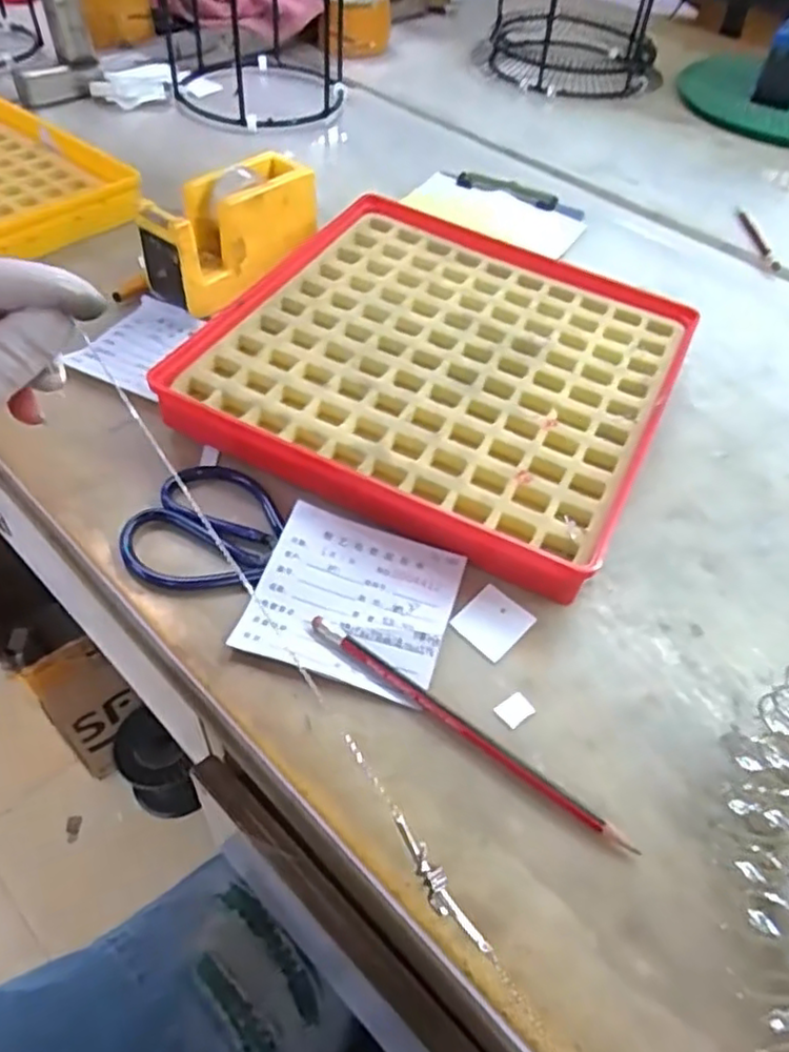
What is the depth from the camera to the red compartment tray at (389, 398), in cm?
46.7
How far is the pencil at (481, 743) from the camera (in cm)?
31.4
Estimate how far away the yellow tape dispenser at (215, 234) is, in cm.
50.9
